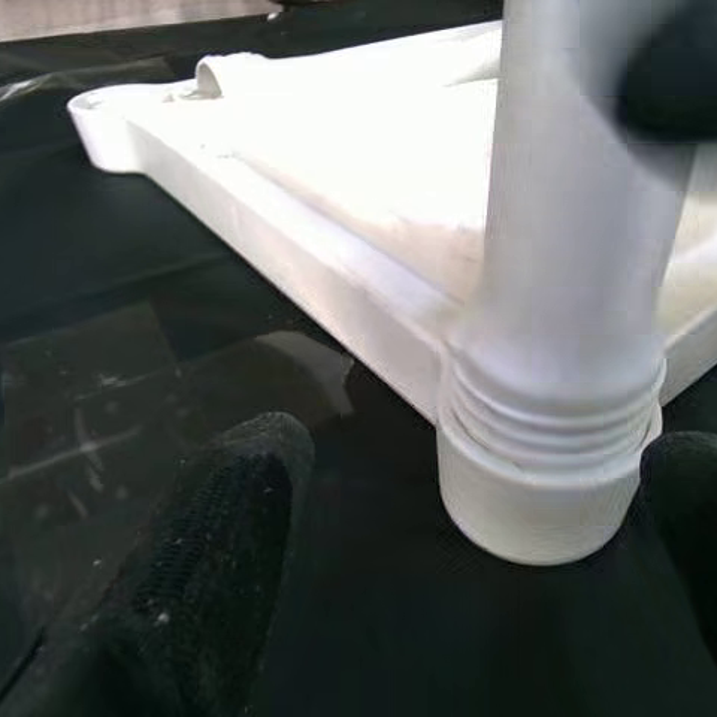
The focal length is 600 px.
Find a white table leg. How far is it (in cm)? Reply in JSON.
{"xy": [553, 369], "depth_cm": 11.0}
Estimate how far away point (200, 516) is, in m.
0.069
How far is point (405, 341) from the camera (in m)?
0.167
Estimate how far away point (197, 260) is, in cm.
25.3
